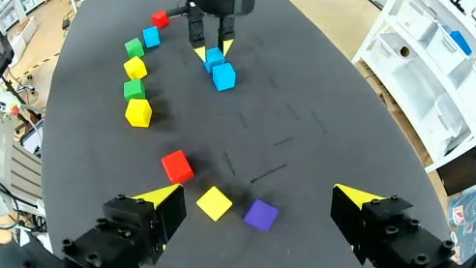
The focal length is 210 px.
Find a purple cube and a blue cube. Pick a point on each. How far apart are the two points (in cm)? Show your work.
Purple cube: pixel (262, 214), depth ≈ 21.5 cm
Blue cube: pixel (223, 74), depth ≈ 31.3 cm
Difference in the image plane ≈ 18.9 cm
Depth difference = 31.3 - 21.5 = 9.8 cm
Distance = sqrt(difference in the image plane^2 + depth difference^2) = sqrt(18.9^2 + 9.8^2) = 21.3 cm
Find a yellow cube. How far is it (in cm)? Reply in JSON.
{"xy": [213, 202], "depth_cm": 21.2}
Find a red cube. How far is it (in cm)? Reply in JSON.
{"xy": [176, 165], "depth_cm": 22.5}
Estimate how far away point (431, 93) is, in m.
1.373
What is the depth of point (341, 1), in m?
2.302
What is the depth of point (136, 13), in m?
0.415
